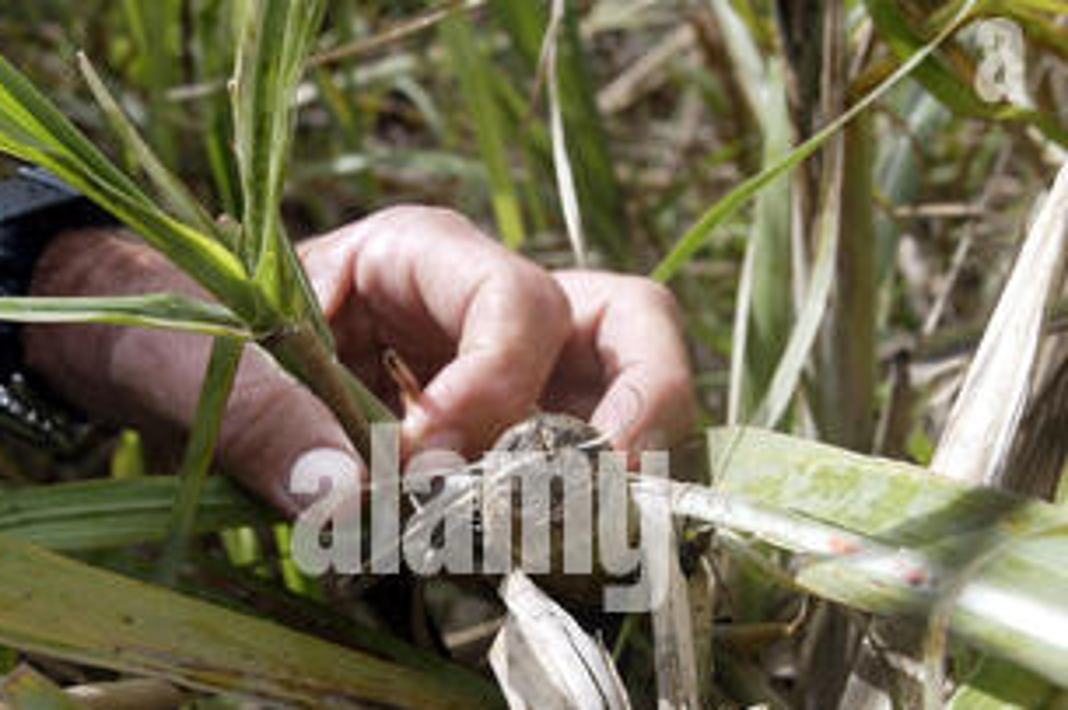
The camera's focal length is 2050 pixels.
The camera's distance to the wristwatch at (12, 274) is greater than its distance to the spot at pixel (187, 655) by ten centimetres.
The z-distance from the camera to the spot at pixel (274, 659) is thirty-seven centimetres.
Straight-line distance, the spot at pixel (274, 659) to the wristwatch at (12, 274): fourteen centimetres.
The spot at pixel (936, 236) is at a depth of sixty-one centimetres.
A string stretched from the spot at pixel (187, 655) to the spot at pixel (751, 515) would measure ten centimetres.
